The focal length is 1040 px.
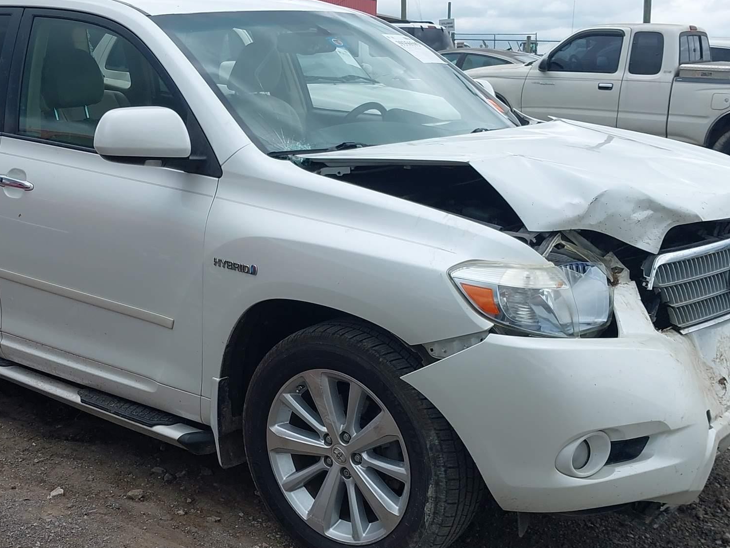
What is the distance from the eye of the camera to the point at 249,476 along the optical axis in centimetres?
423

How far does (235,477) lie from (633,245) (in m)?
1.92

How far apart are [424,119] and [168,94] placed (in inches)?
40.6

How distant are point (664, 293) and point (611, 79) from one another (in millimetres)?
9778

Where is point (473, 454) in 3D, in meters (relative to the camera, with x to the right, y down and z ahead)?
(0.31, 0.52, 3.00)

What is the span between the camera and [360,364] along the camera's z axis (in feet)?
10.3

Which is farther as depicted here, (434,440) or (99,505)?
(99,505)

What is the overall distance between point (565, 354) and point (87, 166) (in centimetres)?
202

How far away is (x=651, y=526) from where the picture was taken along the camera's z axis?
3509 mm

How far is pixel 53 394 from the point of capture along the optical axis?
4.13 meters

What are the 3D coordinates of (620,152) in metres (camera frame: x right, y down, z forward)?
(0.91, -0.43, 3.75)

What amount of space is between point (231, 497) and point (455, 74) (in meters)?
2.19

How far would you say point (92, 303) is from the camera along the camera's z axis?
392cm

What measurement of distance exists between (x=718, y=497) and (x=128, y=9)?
2.95 meters

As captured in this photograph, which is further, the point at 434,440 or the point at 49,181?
the point at 49,181

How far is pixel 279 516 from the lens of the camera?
3548mm

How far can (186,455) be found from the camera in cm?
439

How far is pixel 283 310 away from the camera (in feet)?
11.5

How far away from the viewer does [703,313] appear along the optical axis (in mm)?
3346

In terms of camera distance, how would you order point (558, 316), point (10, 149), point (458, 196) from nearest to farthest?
point (558, 316)
point (458, 196)
point (10, 149)

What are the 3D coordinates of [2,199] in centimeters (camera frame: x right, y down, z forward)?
(-147, -30, 416)

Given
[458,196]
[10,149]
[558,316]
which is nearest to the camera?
[558,316]

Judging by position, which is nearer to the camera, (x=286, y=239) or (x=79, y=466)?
(x=286, y=239)
